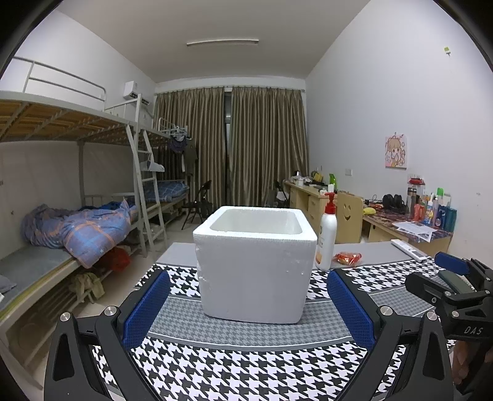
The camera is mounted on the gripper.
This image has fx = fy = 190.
Wider than 10 cm? I mean the open white foam box.
A) Yes
B) No
Answer:
A) Yes
Is the soft red crinkled snack packet nearer to the camera than the open white foam box, or the other way round?
A) the soft red crinkled snack packet
B) the open white foam box
Answer:
B) the open white foam box
